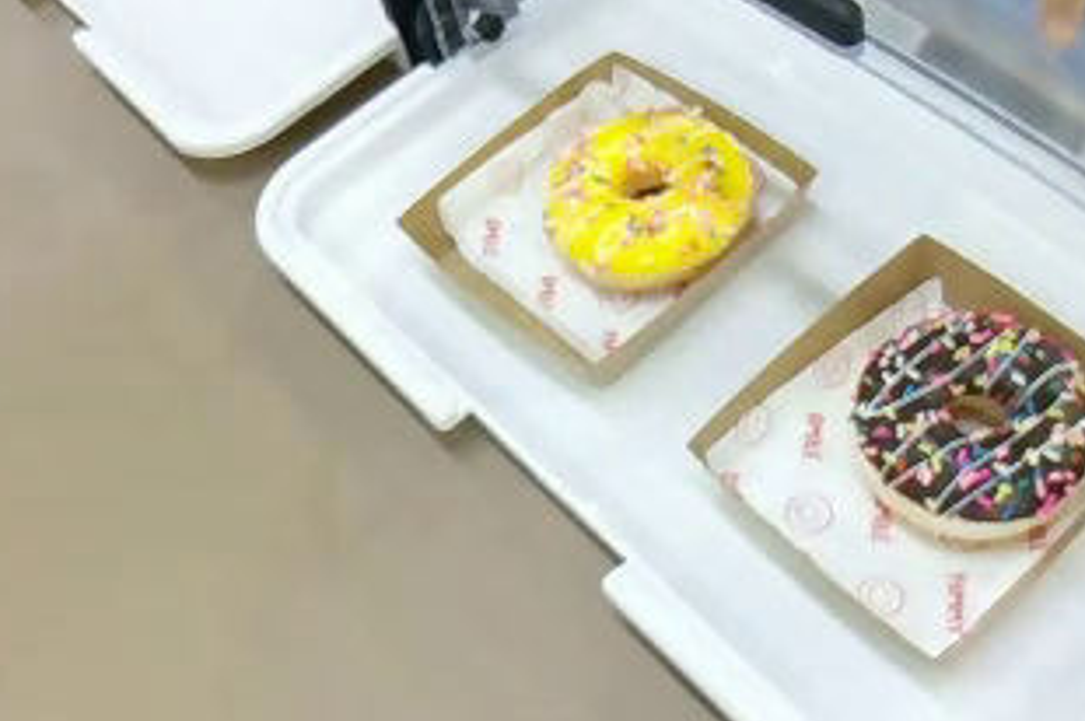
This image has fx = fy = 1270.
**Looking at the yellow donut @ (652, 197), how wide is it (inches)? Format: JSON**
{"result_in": 3.5}

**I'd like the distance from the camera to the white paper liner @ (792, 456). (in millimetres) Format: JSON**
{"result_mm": 499}

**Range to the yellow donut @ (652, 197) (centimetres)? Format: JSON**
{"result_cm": 53.9}

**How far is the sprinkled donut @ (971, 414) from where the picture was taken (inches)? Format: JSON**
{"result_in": 18.5}

